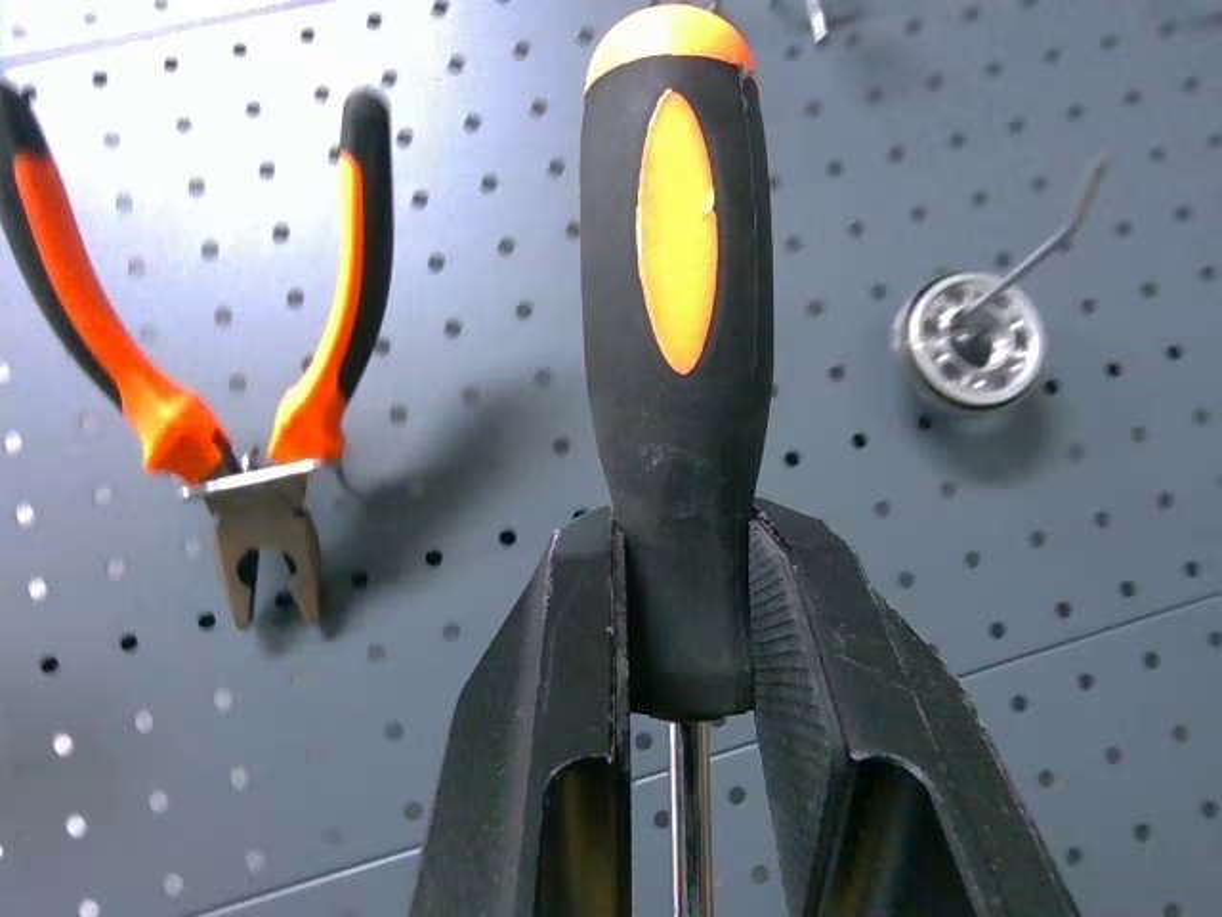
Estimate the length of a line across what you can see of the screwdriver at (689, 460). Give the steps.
True span ≈ 1.9 cm
Edges: (602, 462), (760, 459)
Span in pixels = √((760 - 602)² + (462 - 459)²) = 158 px
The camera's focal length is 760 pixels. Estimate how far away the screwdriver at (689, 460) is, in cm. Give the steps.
Depth = focal length · true span / span in pixels = 760 · 1.9 / 158 = 9.1 cm
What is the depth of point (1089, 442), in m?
0.266
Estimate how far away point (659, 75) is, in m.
0.086
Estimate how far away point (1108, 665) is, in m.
0.257
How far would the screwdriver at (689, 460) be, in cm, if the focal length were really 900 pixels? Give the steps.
Depth = focal length · true span / span in pixels = 900 · 1.9 / 158 = 10.8 cm
